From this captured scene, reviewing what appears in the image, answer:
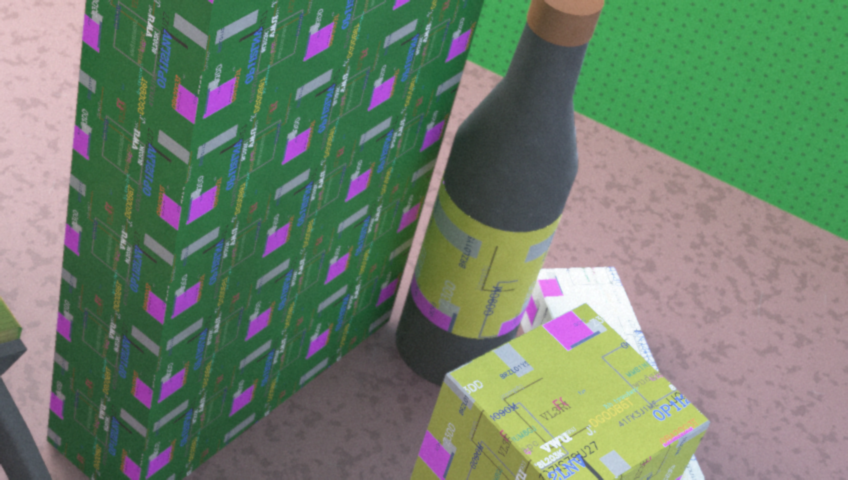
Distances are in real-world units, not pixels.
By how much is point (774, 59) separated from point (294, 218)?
1.405ft

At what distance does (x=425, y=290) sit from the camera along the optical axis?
0.82m

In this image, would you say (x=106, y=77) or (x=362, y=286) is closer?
(x=106, y=77)

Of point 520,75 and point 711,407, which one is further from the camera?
point 711,407

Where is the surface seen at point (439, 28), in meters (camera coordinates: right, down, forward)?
(0.007, -0.090, 0.708)

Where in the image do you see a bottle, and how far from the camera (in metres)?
(499,199), 0.759 metres

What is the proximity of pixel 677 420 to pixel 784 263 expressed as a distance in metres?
0.40

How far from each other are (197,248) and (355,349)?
220mm

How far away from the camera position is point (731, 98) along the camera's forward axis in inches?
41.34

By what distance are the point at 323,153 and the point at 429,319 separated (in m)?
0.16

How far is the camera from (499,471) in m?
0.59

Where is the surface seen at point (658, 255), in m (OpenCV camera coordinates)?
(0.135, 0.009, 0.955)

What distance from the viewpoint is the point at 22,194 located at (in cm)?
88.2

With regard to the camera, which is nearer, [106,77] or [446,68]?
[106,77]

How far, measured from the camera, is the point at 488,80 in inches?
40.81

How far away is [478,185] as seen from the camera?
2.492 ft

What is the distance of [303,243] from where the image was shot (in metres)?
0.73

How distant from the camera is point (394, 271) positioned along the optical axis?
0.84m
